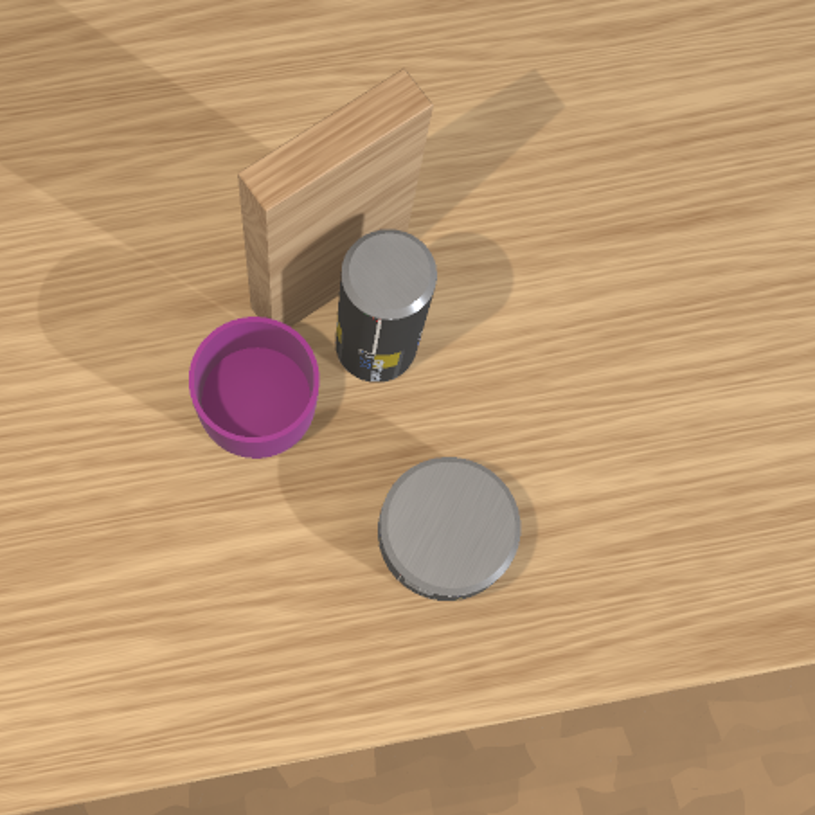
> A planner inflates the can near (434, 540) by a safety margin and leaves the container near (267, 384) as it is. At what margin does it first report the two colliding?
2.6 in.
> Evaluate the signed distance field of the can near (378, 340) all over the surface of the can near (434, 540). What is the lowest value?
2.4 in.
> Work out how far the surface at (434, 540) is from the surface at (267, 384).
5.9 in.
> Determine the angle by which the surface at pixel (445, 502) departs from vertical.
90°.
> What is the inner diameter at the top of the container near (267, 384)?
2.9 in.
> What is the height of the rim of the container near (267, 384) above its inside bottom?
1.9 in.
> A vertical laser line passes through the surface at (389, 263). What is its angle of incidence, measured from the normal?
0°.
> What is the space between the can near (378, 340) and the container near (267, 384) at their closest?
0.8 in.
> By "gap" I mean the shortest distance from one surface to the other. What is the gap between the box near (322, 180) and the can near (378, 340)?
0.6 in.
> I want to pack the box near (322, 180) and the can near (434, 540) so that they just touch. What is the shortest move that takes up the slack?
4.9 in.
